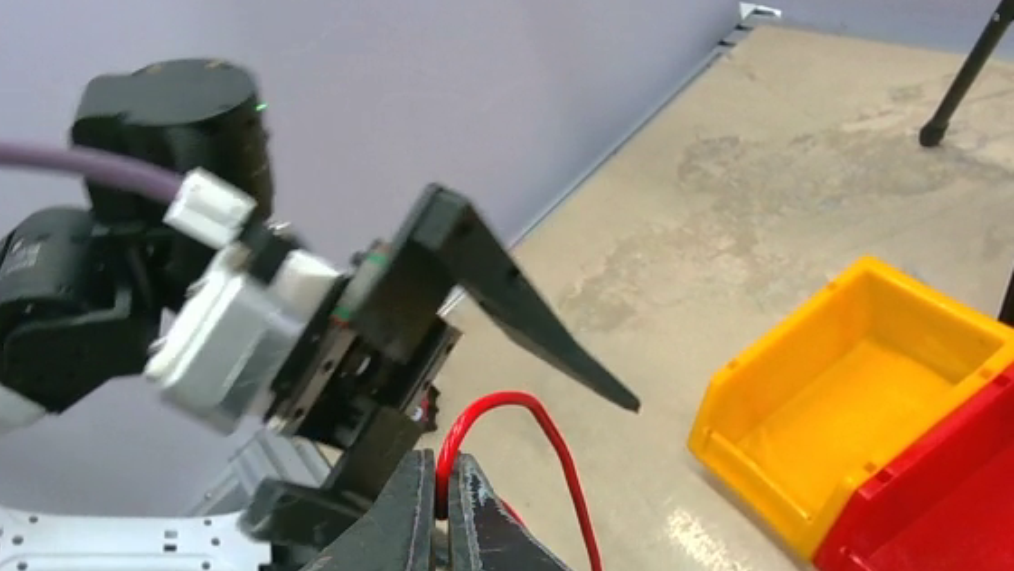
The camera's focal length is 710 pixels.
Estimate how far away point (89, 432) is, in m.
0.706
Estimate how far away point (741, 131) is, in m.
0.735
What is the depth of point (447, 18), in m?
0.693
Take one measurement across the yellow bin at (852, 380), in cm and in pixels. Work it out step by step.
True span ≈ 18.1 cm
Opposite edges: (736, 491), (940, 294)
Span in the image = √((940 − 736)² + (491 − 294)²) = 284 px
